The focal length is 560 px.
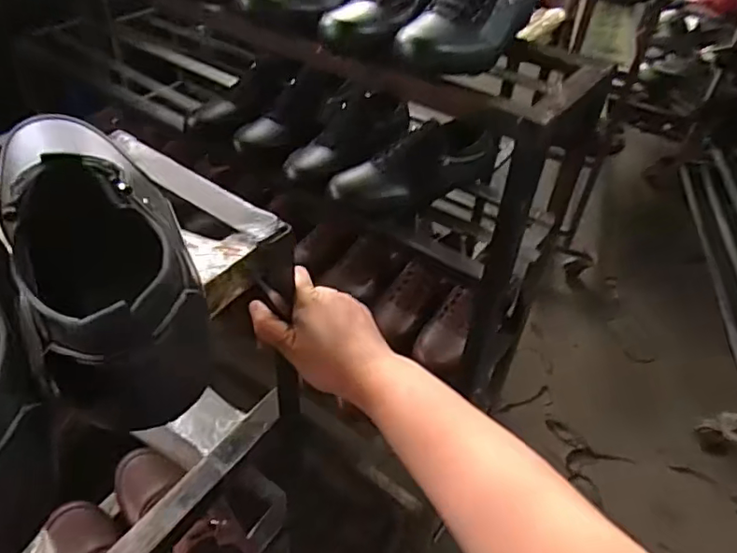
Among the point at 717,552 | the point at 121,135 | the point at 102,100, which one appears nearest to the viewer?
the point at 121,135

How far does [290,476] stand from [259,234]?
1.192m

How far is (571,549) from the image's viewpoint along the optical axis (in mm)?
318

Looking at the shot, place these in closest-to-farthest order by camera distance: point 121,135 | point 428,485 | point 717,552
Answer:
1. point 428,485
2. point 121,135
3. point 717,552

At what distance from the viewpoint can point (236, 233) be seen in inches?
16.32

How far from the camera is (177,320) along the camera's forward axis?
29.3 centimetres

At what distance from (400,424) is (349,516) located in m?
1.148

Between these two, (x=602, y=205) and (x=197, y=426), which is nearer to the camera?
(x=197, y=426)

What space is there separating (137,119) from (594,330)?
1.695 meters

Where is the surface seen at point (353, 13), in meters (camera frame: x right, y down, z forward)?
(-0.017, -0.299, 0.633)

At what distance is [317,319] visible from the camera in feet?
1.435

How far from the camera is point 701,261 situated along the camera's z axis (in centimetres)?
239.7

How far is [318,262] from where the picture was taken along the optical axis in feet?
3.312

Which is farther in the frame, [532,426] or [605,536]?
[532,426]

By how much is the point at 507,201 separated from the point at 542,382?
5.266 feet

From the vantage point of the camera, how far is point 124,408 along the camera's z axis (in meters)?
0.286

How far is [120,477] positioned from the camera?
0.713 m

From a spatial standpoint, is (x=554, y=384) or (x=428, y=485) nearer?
(x=428, y=485)

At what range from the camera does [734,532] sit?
159.6 cm

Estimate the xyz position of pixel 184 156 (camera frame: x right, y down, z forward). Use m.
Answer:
(-0.393, -0.256, 1.190)

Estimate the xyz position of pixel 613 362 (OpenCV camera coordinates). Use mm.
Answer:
(879, 311, 2003)

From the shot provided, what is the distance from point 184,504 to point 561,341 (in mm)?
1865

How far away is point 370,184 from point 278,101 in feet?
0.930
